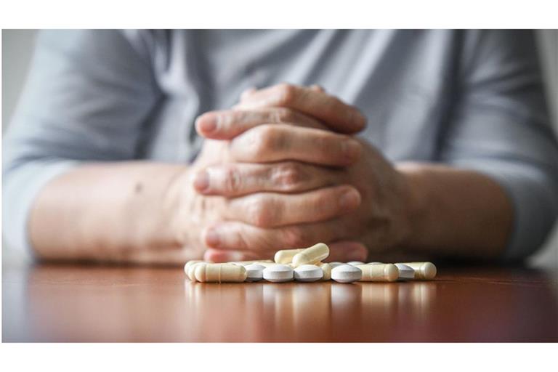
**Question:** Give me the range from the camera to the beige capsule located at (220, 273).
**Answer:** 39.5 centimetres

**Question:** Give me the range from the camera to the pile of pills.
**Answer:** 39.9 centimetres

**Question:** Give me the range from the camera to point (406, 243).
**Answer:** 52.3 centimetres

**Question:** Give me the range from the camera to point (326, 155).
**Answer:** 47.3 centimetres

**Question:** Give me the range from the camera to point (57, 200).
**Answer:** 56.4 centimetres

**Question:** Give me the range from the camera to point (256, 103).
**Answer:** 50.3 centimetres

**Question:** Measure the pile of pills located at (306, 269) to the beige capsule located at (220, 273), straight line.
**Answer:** 3.5 centimetres

